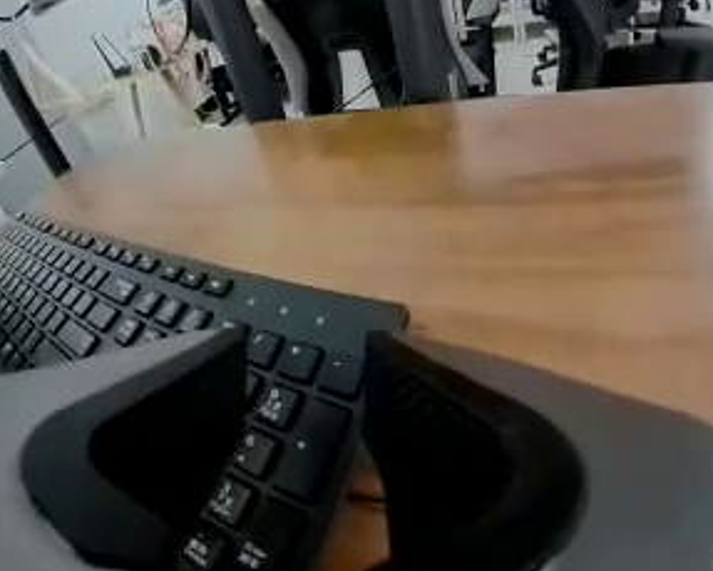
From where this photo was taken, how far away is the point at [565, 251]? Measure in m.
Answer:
Roughly 0.196m.
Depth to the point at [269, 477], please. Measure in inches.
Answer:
Roughly 5.3in.
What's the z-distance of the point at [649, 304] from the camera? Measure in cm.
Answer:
That's 16.4cm.
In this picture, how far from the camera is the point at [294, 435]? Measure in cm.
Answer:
13.7cm, roughly.
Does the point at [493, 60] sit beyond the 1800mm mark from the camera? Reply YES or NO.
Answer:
NO
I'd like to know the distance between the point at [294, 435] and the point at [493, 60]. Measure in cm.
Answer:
Just about 107.8cm.
